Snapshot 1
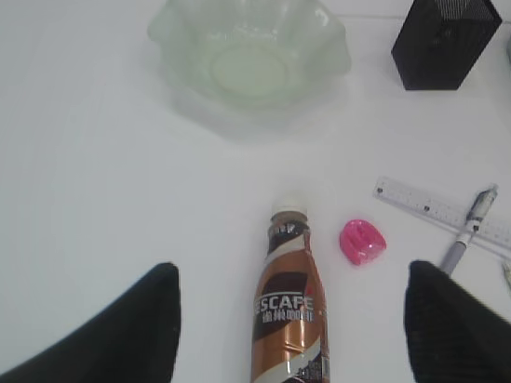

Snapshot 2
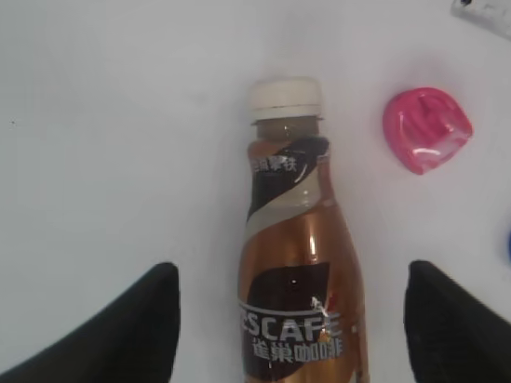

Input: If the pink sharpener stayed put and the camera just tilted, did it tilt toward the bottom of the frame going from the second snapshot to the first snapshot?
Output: no
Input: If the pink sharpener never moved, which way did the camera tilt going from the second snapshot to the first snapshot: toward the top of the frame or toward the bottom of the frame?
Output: toward the top of the frame
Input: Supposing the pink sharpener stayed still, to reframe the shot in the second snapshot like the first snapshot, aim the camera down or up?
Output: up
